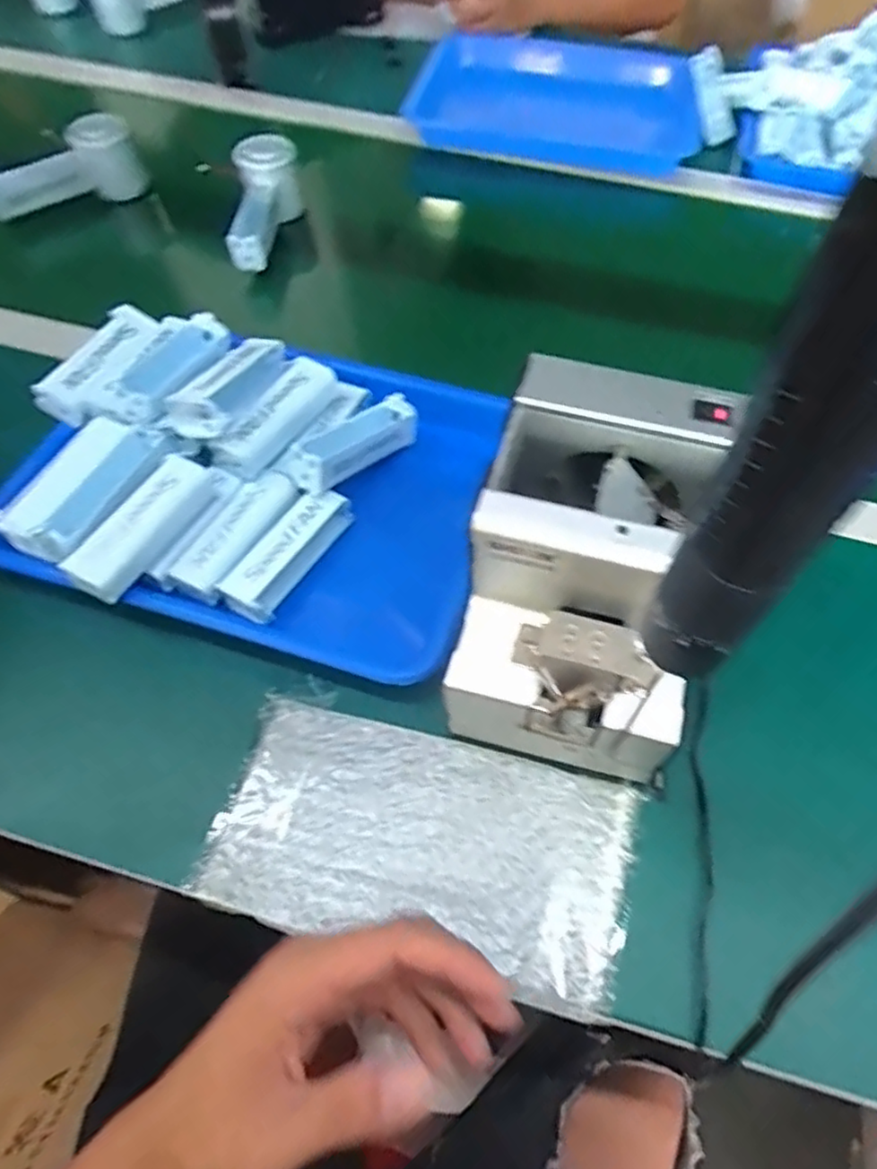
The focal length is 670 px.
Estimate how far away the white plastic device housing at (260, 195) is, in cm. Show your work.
Opposite edges: (271, 133), (261, 273)
Real span ~ 13.9 cm
Span in pixels = sqrt((271 - 261)**2 + (273 - 133)**2) = 140 px
Distance = focal length * real span / span in pixels = 670 * 13.9 / 140 = 66.5 cm
